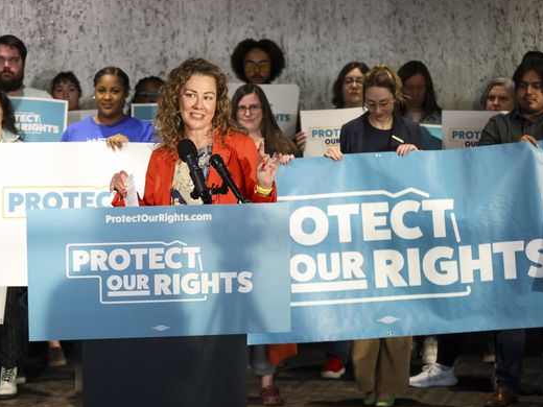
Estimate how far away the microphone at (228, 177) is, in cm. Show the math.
Opposite edges: (212, 154), (242, 203)
True span across the line of sight ≈ 16.3 cm
Span in the image = √((242 − 212)² + (203 − 154)²) = 57 px
Focal length ≈ 1120 px
Distance = focal length × true span ÷ span in the image = 1120 × 16.3 ÷ 57 = 320.3 cm
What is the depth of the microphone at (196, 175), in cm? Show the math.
Opposite edges: (184, 138), (204, 204)
True span across the line of sight ≈ 19.3 cm
Span in the image = √((204 − 184)² + (204 − 138)²) = 69 px
Distance = focal length × true span ÷ span in the image = 1120 × 19.3 ÷ 69 = 313.3 cm
